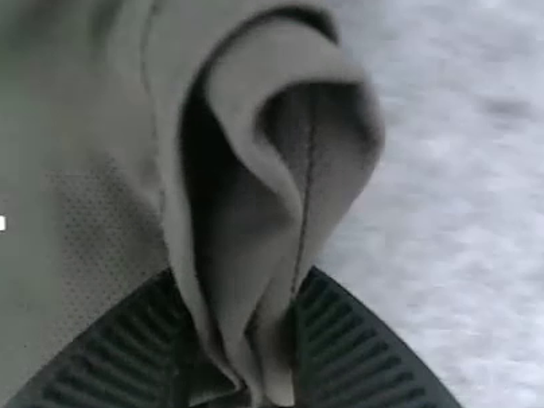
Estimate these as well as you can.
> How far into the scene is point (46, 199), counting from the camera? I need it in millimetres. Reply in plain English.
From where the picture was taken, point (46, 199) is about 127 millimetres away.
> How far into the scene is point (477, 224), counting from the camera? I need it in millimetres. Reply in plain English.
From where the picture was taken, point (477, 224) is about 135 millimetres away.
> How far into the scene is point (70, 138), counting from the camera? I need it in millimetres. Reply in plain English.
From where the picture was taken, point (70, 138) is about 124 millimetres away.
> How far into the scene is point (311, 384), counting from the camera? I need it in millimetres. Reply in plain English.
From where the picture was taken, point (311, 384) is about 94 millimetres away.
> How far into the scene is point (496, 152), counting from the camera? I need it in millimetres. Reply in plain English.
From where the picture was taken, point (496, 152) is about 129 millimetres away.
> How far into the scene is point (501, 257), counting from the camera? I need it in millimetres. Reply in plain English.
From where the picture was taken, point (501, 257) is about 137 millimetres away.
